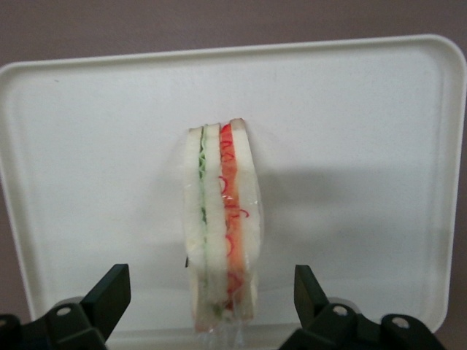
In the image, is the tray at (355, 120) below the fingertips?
No.

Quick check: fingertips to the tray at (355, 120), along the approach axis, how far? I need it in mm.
Roughly 86 mm ahead of the tips.

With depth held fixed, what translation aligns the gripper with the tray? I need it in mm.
Roughly 112 mm right and 88 mm up.

